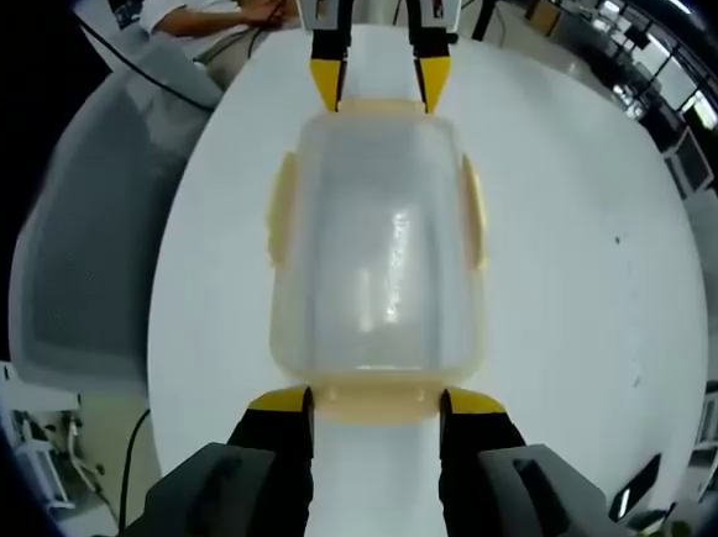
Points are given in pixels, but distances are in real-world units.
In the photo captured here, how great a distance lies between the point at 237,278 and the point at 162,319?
0.330ft

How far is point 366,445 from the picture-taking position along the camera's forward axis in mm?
177

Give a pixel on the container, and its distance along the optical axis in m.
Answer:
(376, 257), 0.184 m

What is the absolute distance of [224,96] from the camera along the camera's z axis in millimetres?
301

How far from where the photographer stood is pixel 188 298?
0.698 feet

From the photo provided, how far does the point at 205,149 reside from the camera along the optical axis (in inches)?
10.48

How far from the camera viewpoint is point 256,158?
256mm

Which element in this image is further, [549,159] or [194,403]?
[549,159]

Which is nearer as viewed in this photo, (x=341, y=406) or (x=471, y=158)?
(x=341, y=406)

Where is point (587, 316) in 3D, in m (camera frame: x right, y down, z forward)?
(0.249, 0.052, 0.202)

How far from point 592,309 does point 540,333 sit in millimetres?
91

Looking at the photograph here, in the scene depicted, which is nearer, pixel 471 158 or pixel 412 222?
pixel 412 222

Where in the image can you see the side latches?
(472, 215)

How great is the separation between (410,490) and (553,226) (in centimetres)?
30.5

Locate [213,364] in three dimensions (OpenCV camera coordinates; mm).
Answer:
(-131, 84, 196)

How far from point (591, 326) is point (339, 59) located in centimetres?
34.4

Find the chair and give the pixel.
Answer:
[83, 247]

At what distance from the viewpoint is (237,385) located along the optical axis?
19.1 centimetres

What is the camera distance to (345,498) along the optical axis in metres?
0.161

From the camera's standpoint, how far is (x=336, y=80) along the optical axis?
5.68 inches
